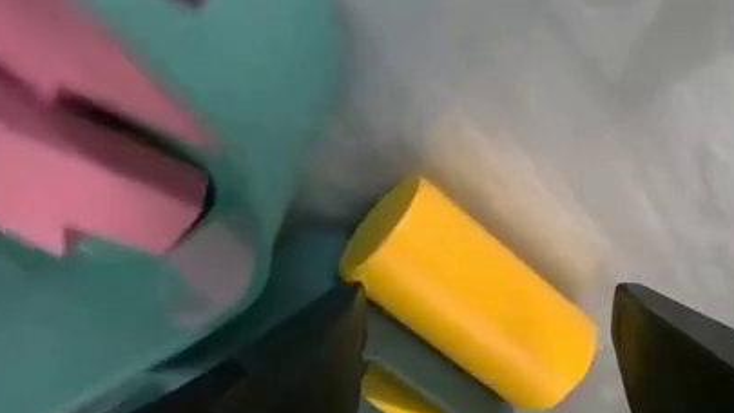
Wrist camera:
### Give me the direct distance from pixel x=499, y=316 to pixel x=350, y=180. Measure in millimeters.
Approximately 55mm.

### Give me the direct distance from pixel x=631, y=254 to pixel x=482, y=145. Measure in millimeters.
Approximately 51mm.

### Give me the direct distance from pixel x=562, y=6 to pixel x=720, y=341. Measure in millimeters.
Approximately 73mm.

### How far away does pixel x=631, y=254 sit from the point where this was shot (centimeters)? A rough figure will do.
Depth: 15cm.

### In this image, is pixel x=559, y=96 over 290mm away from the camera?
no

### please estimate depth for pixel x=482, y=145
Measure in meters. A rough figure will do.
0.15m or so.

